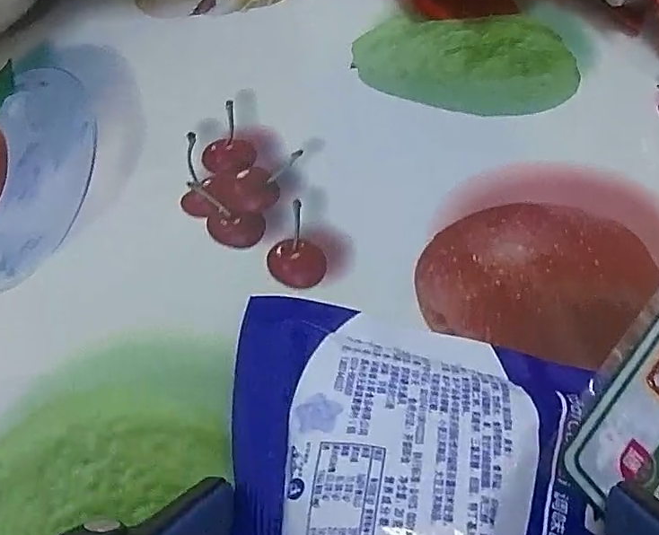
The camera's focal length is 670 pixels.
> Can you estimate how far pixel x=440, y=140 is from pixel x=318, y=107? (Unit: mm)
Roughly 47 millimetres
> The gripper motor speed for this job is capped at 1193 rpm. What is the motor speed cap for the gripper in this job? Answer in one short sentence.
The gripper motor speed is capped at 1193 rpm.
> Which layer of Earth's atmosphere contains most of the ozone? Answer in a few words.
The stratosphere
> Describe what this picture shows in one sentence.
A blue and white packet covered in printed text lies on a white surface decorated with pictures of fruit, with part of another packet at the right edge and dark gripper fingers at the bottom.
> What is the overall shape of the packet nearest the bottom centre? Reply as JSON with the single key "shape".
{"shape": "rectangular"}
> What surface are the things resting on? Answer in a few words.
A white surface with fruit prints
